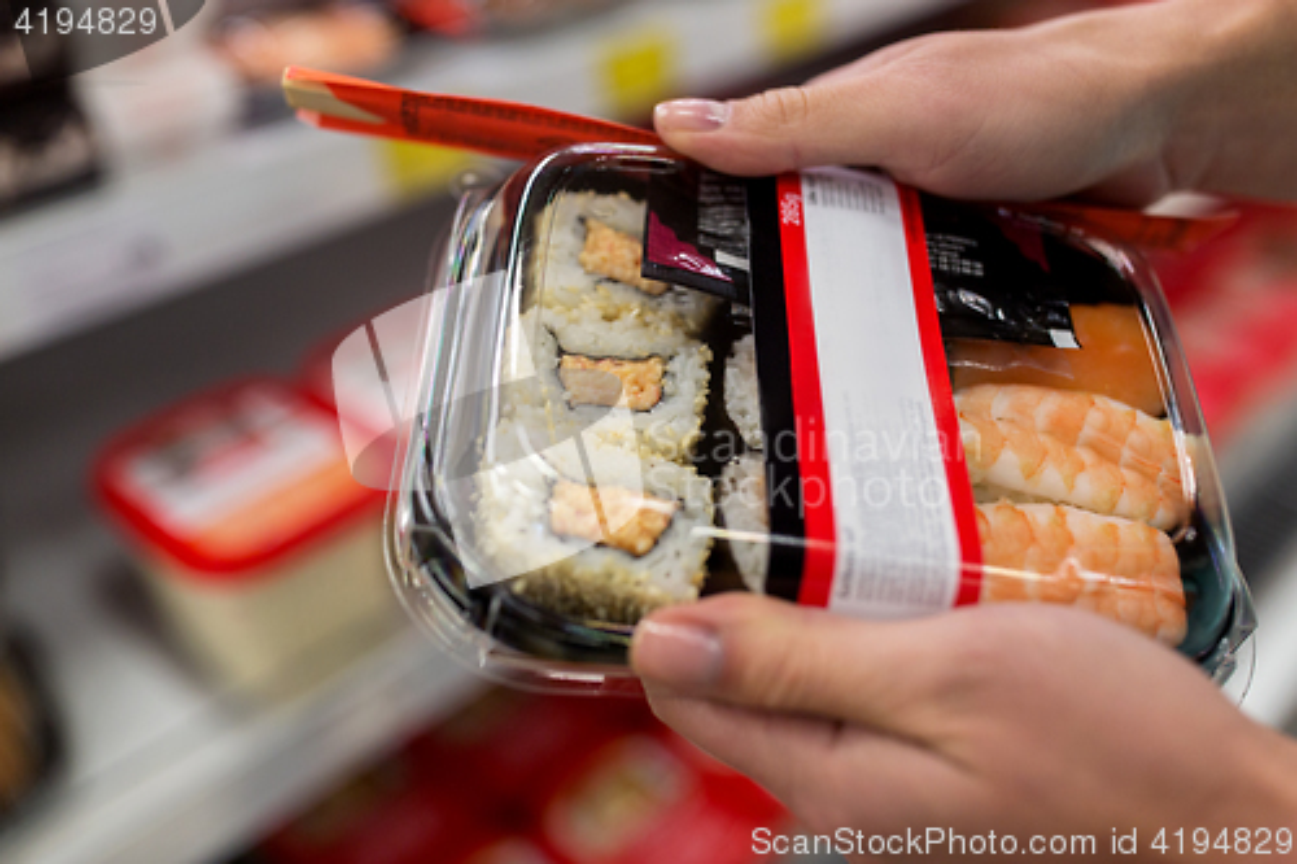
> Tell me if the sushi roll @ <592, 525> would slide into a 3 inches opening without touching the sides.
Yes
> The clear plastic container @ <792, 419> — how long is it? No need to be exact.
7 inches
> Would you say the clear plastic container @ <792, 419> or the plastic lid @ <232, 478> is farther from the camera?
The plastic lid
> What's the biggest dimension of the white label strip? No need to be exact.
4 inches
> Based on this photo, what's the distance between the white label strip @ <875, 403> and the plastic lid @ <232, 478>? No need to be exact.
10 inches
